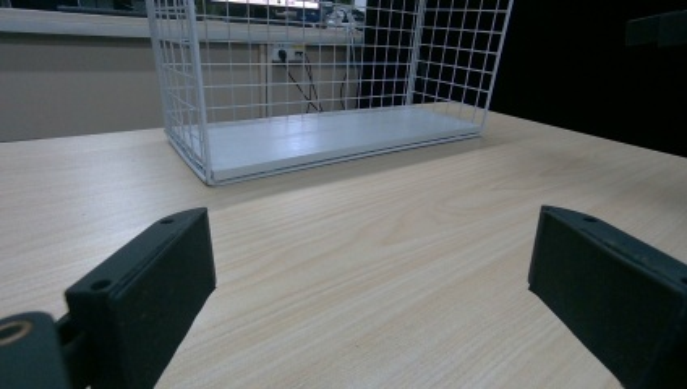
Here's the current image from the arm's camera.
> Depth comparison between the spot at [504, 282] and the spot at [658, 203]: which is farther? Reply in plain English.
The spot at [658, 203], by depth.
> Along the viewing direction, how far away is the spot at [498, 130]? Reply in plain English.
556 millimetres from the camera.
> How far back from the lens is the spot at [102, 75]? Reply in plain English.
The depth is 1292 millimetres.
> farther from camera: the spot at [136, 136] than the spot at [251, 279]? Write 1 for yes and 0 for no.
1
